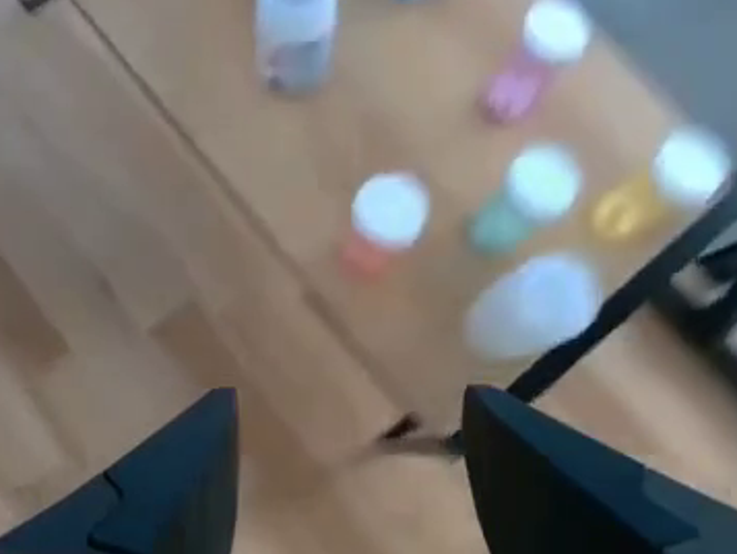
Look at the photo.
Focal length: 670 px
[request] To bring the white cap at <393, 201> into the middle of the view after focusing on the white bottle at <539, 304>, should I tell the operator to pan left or right?
(1) left
(2) right
[reply] 1
[request] A horizontal scan of the image sees the white cap at <393, 201> before the white bottle at <539, 304>. At which edge, left or right, does the scan finish?
(1) left
(2) right
[reply] 2
